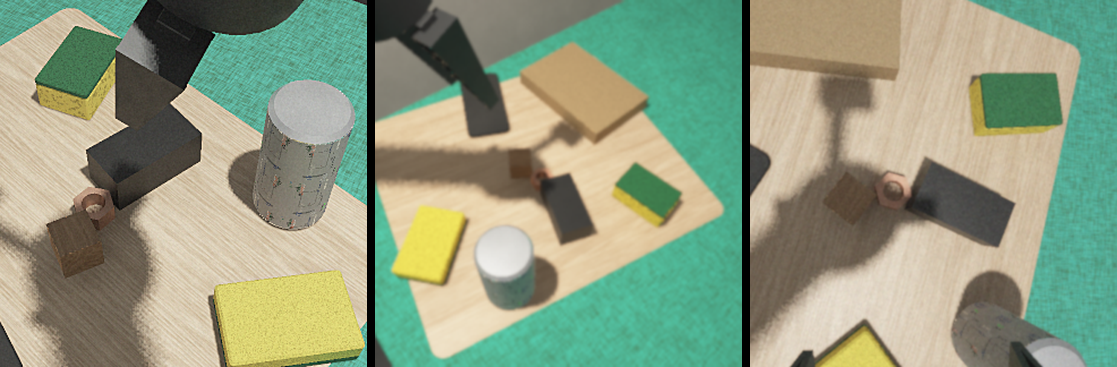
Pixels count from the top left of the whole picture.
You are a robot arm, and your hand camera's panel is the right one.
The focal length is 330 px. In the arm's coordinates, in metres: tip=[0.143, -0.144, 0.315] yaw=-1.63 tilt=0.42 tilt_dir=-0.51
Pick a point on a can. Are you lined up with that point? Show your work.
Can: pixel (990, 354)
Where the gripper would land: (865, 270)
Error right in the image ≈ 0.088 m
Error up in the image ≈ -0.057 m
Image right, in the arm's axes = (cos(yaw), sin(yaw)) = (cos(-1.63), sin(-1.63)) = (-0.059, -0.998)
Image up, in the arm's axes = (-sin(yaw), cos(yaw)) = (0.998, -0.059)
Move = error right × image right + error up × image up = 0.088 × (-0.059, -0.998) + (-0.057) × (0.998, -0.059) = (-0.062, -0.084) m
New position = tip + move = (0.143, -0.144) + (-0.062, -0.084) = (0.081, -0.228) m
Length of the move = √((-0.062)² + (-0.084)²) = 0.104 m
Lined up (within 0.02 m)? 0.104 ≥ 0.02, so no
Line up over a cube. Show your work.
Cube: pixel (849, 198)
Where the gripper would land: (865, 270)
Error right in the image ≈ -0.016 m
Error up in the image ≈ 0.068 m
Image right, in the arm's axes = (cos(yaw), sin(yaw)) = (cos(-1.63), sin(-1.63)) = (-0.059, -0.998)
Image up, in the arm's axes = (-sin(yaw), cos(yaw)) = (0.998, -0.059)
Move = error right × image right + error up × image up = -0.016 × (-0.059, -0.998) + 0.068 × (0.998, -0.059) = (0.069, 0.012) m
New position = tip + move = (0.143, -0.144) + (0.069, 0.012) = (0.212, -0.132) m
Length of the move = √(0.069² + 0.012²) = 0.070 m
Lined up to begin with (within 0.02 m)? 0.070 ≥ 0.02, so no
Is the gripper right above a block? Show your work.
Block: pixel (960, 205)
Where the gripper would land: (865, 270)
Error right in the image ≈ 0.087 m
Error up in the image ≈ 0.060 m
Image right, in the arm's axes = (cos(yaw), sin(yaw)) = (cos(-1.63), sin(-1.63)) = (-0.059, -0.998)
Image up, in the arm's axes = (-sin(yaw), cos(yaw)) = (0.998, -0.059)
Move = error right × image right + error up × image up = 0.087 × (-0.059, -0.998) + 0.060 × (0.998, -0.059) = (0.055, -0.090) m
New position = tip + move = (0.143, -0.144) + (0.055, -0.090) = (0.198, -0.234) m
Length of the move = √(0.055² + (-0.090)²) = 0.105 m
Lined up (within 0.02 m)? 0.105 ≥ 0.02, so no
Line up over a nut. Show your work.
Nut: pixel (902, 186)
Where the gripper would land: (865, 270)
Error right in the image ≈ 0.036 m
Error up in the image ≈ 0.081 m
Image right, in the arm's axes = (cos(yaw), sin(yaw)) = (cos(-1.63), sin(-1.63)) = (-0.059, -0.998)
Image up, in the arm's axes = (-sin(yaw), cos(yaw)) = (0.998, -0.059)
Move = error right × image right + error up × image up = 0.036 × (-0.059, -0.998) + 0.081 × (0.998, -0.059) = (0.079, -0.041) m
New position = tip + move = (0.143, -0.144) + (0.079, -0.041) = (0.222, -0.185) m
Length of the move = √(0.079² + (-0.041)²) = 0.089 m
Lined up to begin with (within 0.02 m)? 0.089 ≥ 0.02, so no
